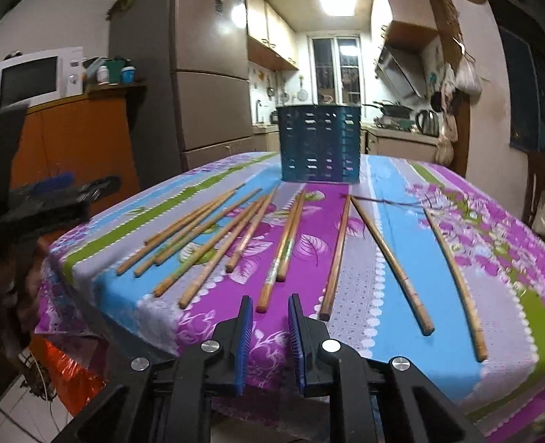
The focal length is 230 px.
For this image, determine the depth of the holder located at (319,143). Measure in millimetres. 375 millimetres
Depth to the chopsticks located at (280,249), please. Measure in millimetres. 201 millimetres
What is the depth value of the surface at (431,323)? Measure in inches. 4.1 inches
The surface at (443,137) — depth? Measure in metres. 1.077 metres
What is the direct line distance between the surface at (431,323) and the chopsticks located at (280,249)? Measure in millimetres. 135 millimetres
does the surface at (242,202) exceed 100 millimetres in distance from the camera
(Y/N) Y
